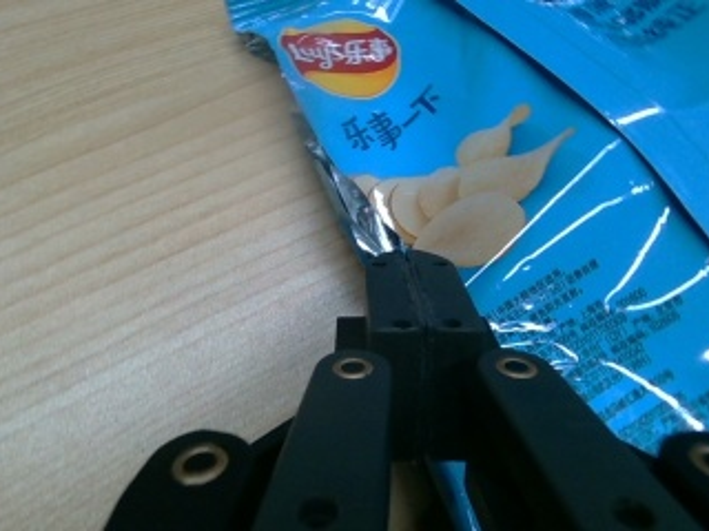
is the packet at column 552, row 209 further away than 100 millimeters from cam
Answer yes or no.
yes
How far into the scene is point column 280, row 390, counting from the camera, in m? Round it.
0.11 meters
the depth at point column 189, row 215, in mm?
126 millimeters
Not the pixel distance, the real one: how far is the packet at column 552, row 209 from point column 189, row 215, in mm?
100 millimeters
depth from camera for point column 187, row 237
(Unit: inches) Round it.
5 inches
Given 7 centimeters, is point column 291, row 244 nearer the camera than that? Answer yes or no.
no
